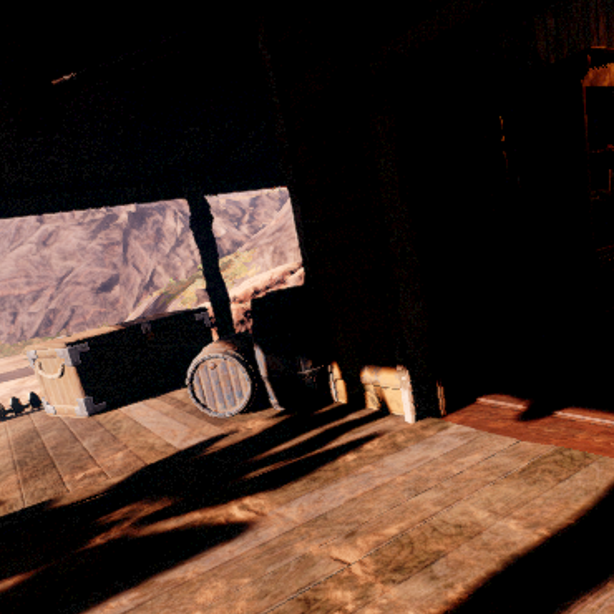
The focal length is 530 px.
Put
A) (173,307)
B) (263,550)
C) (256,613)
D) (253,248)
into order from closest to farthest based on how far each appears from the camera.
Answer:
(256,613) < (263,550) < (173,307) < (253,248)

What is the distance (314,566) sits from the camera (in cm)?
213

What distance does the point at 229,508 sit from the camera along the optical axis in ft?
9.34

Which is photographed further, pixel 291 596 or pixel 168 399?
pixel 168 399

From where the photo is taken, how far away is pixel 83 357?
5.99m

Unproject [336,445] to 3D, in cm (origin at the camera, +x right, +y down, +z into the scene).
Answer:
(20, 95, 350)

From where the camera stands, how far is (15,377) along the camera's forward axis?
18911 mm

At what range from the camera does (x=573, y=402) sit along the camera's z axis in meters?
3.46

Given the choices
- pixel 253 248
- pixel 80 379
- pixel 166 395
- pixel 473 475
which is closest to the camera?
pixel 473 475

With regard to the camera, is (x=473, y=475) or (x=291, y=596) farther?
(x=473, y=475)

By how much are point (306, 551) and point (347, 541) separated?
0.19m

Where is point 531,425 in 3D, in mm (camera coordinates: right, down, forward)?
(1433, 764, 3240)

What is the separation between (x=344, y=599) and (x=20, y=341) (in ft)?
115

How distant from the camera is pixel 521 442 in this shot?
301cm

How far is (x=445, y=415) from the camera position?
147 inches

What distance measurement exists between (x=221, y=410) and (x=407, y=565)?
3.04 meters

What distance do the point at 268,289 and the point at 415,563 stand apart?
10861mm

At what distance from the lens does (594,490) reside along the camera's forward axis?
228 centimetres

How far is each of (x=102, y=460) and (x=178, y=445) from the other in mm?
631

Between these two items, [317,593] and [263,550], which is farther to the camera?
[263,550]

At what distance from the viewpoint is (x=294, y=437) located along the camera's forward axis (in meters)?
3.88

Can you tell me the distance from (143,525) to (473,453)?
6.33ft

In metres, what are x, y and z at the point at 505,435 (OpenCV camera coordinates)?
(1.24, 0.81, 3.17)
